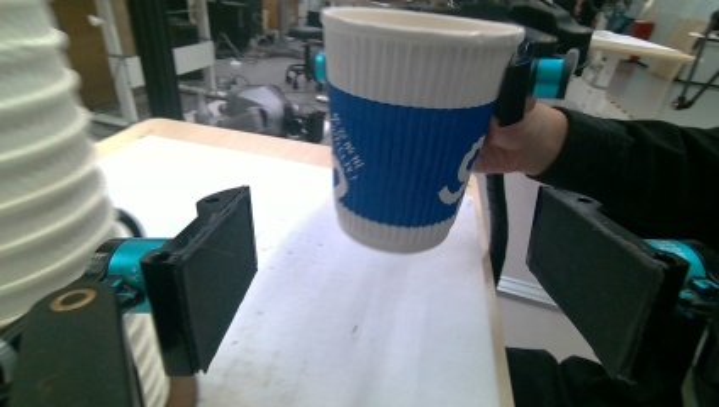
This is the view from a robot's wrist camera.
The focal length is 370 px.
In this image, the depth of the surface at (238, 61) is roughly 338.3 cm.
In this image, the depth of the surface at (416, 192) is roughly 14.4 cm.
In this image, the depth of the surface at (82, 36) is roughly 203.5 cm.
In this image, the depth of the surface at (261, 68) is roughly 330.3 cm.
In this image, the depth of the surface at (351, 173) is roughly 15.0 cm.
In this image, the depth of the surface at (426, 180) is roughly 14.1 cm.
